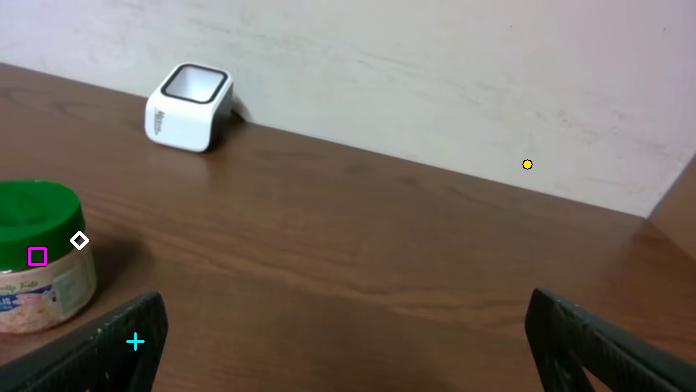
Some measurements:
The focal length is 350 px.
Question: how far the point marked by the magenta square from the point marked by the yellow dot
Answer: roughly 0.629 metres

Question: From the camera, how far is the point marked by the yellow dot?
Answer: roughly 0.593 metres

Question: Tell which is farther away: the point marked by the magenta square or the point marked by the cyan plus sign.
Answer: the point marked by the magenta square

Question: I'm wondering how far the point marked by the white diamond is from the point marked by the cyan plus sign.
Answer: roughly 0.194 metres

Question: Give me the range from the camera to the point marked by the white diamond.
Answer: roughly 0.226 metres

